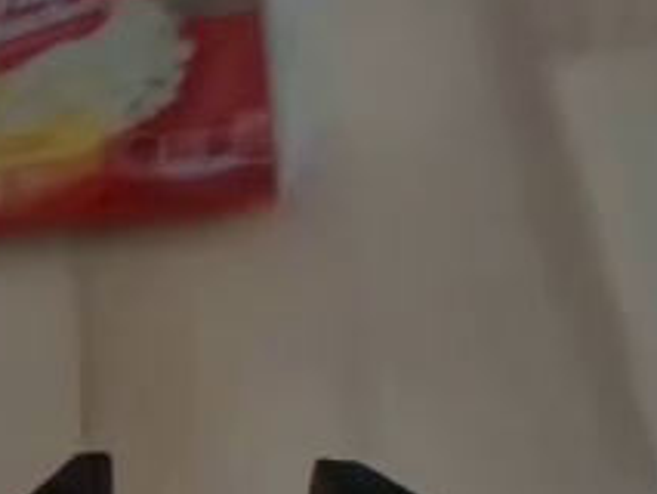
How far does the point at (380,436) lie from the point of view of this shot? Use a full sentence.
From where the picture was taken, the point at (380,436) is about 0.247 meters away.
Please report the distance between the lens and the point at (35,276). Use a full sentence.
Measured from the camera, the point at (35,276) is 0.267 meters away.
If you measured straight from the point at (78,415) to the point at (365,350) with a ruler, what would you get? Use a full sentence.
Going straight from the point at (78,415) to the point at (365,350) covers 0.075 meters.
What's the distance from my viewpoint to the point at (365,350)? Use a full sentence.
The depth at the point at (365,350) is 0.258 meters.
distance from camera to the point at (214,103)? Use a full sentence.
The camera is separated from the point at (214,103) by 0.277 meters.
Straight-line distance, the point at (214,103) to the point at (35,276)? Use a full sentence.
The Euclidean distance from the point at (214,103) to the point at (35,276) measures 0.068 meters.
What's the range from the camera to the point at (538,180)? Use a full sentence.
The point at (538,180) sits 0.282 meters from the camera.
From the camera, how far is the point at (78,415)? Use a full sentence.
The camera sees the point at (78,415) at a depth of 0.248 meters.
